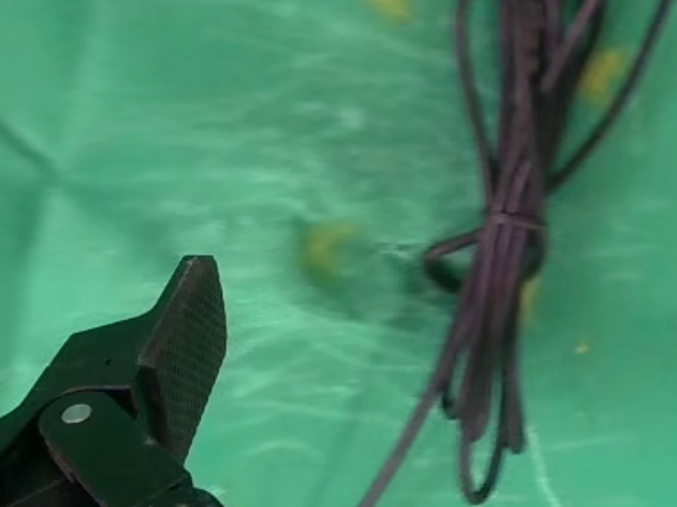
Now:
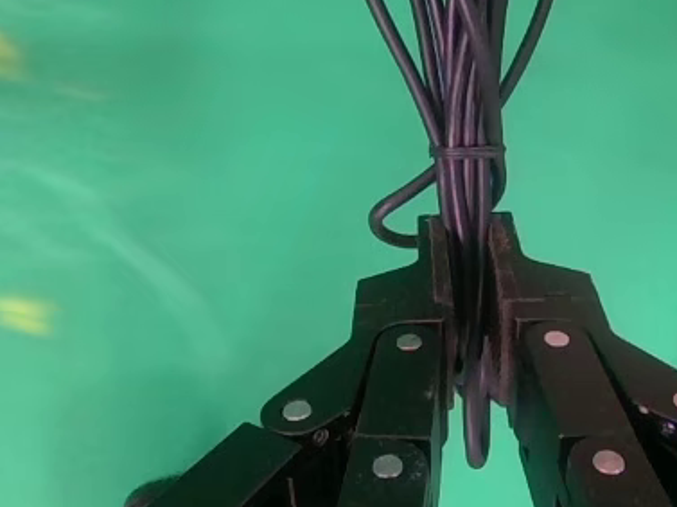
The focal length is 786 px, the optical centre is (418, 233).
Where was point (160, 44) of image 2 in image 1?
[665, 309]
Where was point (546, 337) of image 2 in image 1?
on the gripper
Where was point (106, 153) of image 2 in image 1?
[576, 404]
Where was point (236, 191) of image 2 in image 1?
[667, 457]
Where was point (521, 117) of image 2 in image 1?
out of view
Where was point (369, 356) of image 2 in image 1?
on the gripper
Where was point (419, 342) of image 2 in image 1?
on the gripper
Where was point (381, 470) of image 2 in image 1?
on the gripper
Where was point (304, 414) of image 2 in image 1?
on the gripper
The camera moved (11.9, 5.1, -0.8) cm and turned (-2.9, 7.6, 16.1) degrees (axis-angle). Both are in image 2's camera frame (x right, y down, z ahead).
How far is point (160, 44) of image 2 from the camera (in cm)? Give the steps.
In image 1: (665, 309)
Lens distortion: small
Corrected for the turn = (665, 309) rotated by (2.9, -7.6, -16.1) degrees = (561, 213)
Shift in x = 561 − 160 = 401 px
Pixels from centre = 561 − 418 = 143 px
Depth = (focal length × move right − pixels from centre × move ahead) ÷ shift = (786 × 11.9 − 143 × (-0.8)) ÷ 401 = (9353.4 − (-114.4)) ÷ 401 = 9467.8 ÷ 401 = 23.6 cm
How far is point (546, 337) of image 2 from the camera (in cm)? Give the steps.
In image 1: it moves with the camera, so can't triangulate
Depth by eye ≈ 11.5 cm
